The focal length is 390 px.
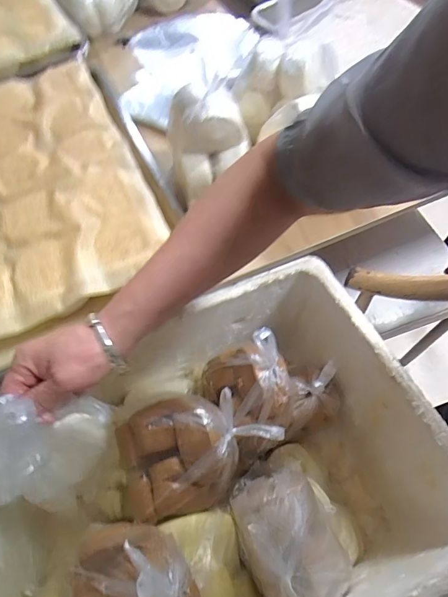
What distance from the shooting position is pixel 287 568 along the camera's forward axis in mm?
411

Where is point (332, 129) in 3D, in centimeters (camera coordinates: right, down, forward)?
(7.6, -11.8, 27.9)

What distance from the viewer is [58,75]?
0.73 m

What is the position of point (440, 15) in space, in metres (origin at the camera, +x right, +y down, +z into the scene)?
(0.112, -0.146, 0.211)

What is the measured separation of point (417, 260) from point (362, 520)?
23.66 inches

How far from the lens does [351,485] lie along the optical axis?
0.71m

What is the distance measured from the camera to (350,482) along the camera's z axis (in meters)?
0.71

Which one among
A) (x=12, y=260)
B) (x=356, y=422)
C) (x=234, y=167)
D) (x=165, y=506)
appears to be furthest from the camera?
(x=356, y=422)

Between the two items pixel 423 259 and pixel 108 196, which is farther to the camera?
pixel 423 259

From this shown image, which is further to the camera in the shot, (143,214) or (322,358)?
(322,358)

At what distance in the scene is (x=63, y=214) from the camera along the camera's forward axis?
54.7 centimetres

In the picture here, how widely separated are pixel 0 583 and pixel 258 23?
1.06 metres

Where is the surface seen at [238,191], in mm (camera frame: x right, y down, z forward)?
(12, -92, 340)

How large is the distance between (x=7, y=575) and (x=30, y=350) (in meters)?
0.36

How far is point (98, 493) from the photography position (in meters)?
0.61

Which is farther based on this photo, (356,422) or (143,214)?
(356,422)

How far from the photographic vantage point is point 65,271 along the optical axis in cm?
50.4

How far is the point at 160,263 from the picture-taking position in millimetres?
329

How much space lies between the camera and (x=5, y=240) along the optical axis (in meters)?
0.54

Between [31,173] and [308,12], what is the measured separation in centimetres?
69.0

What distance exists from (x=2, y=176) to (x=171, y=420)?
455 millimetres

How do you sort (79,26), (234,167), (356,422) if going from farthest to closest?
(79,26) > (356,422) > (234,167)

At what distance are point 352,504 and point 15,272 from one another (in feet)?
2.18
